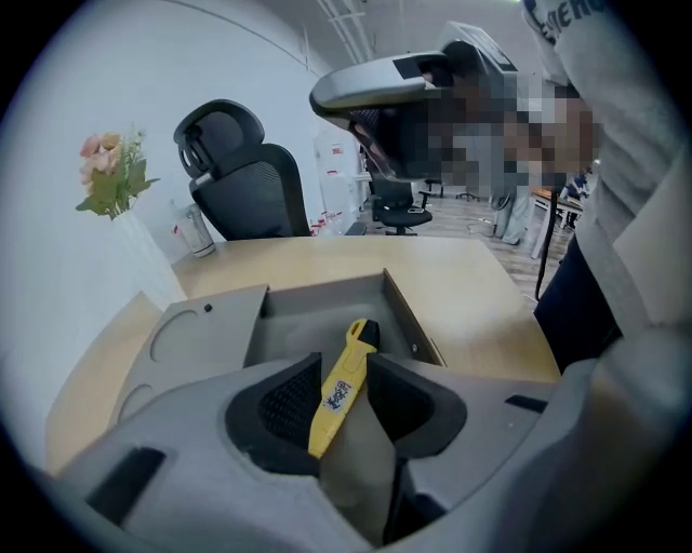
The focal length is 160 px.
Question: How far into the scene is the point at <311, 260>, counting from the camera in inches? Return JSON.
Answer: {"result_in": 12.8}

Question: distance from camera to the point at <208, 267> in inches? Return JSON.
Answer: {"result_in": 14.9}

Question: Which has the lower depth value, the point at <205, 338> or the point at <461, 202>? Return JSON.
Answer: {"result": "point at <205, 338>"}

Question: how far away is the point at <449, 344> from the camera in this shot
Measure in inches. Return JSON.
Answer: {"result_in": 5.9}

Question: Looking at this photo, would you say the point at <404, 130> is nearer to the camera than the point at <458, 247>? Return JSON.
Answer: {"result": true}

